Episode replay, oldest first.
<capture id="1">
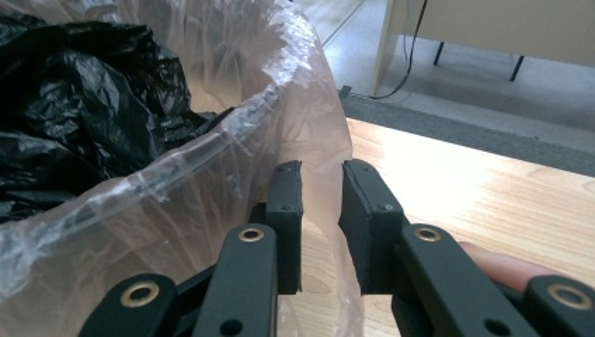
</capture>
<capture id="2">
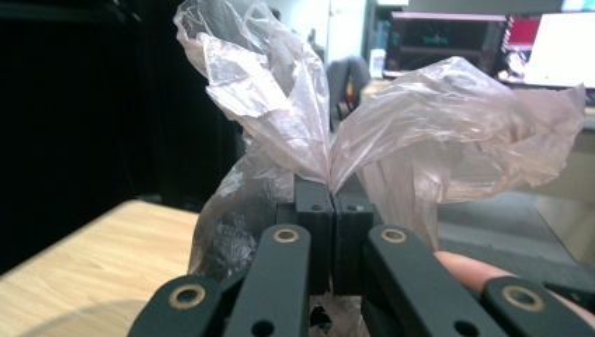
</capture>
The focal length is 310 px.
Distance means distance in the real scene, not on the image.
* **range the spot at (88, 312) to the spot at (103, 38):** 118.8 cm
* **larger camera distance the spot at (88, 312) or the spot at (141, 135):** the spot at (141, 135)
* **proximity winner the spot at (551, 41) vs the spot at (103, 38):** the spot at (103, 38)
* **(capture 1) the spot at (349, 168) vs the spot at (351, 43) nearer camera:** the spot at (349, 168)
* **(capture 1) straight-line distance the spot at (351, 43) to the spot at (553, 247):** 199.1 cm
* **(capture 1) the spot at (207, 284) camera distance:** 6.7 cm
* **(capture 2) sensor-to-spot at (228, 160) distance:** 151.4 cm
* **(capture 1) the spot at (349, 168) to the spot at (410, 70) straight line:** 185.0 cm
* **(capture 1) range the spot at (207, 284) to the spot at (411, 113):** 152.7 cm
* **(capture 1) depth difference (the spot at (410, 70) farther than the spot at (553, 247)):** 151.8 cm
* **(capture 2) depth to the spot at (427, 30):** 168.0 cm
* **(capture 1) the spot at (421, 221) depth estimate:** 24.3 cm
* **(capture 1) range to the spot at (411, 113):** 145.4 cm
